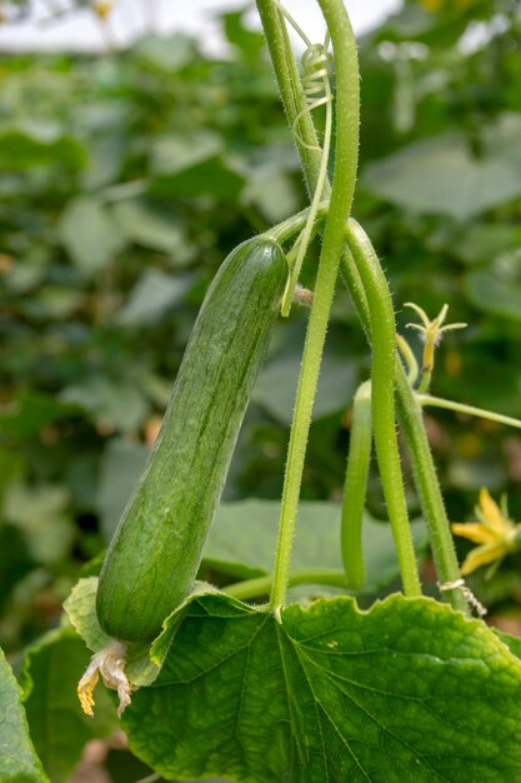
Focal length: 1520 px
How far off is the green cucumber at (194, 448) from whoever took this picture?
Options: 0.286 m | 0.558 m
0.558 m
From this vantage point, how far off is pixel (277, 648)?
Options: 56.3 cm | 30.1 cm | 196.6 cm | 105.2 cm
56.3 cm
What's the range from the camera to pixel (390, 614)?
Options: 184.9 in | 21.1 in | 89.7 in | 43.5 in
21.1 in
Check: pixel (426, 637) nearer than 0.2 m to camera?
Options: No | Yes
No
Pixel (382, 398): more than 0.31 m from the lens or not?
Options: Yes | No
Yes
